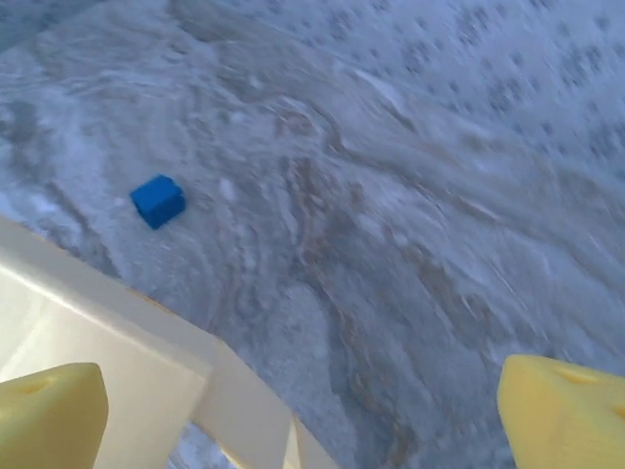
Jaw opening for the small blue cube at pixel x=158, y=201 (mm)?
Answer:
around 47 mm
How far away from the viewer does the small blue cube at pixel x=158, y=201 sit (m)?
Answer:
around 0.458 m
